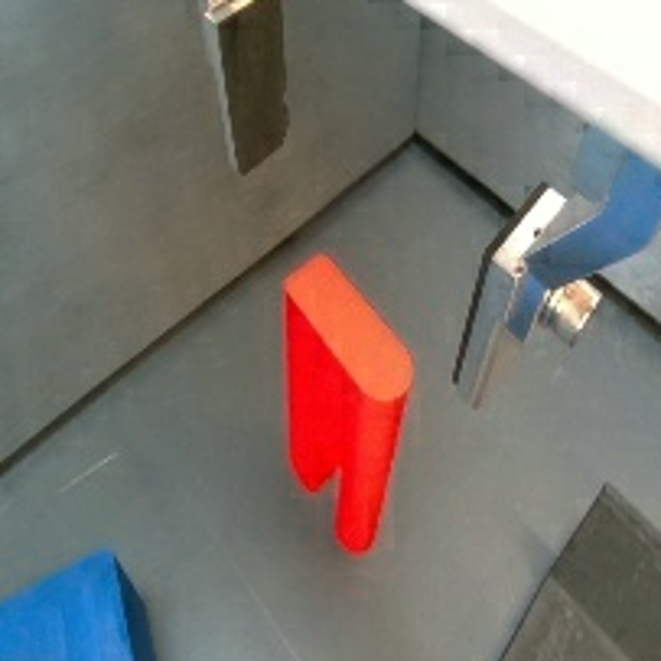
For the surface at [323, 112] versus the surface at [60, 4], the deeper object is the surface at [323, 112].
Looking through the camera, the surface at [177, 490] is about 9.8 inches away.
Between the surface at [1, 617] and the surface at [617, 288], the one more in the foreground is the surface at [1, 617].
Measured from the camera, the surface at [148, 499] sits behind the surface at [636, 551] by 1.3 inches.
The distance separating the surface at [148, 499] and the surface at [636, 551] is roughly 8.7 inches.
The distance of the surface at [323, 112] from the surface at [1, 617] is about 10.6 inches.
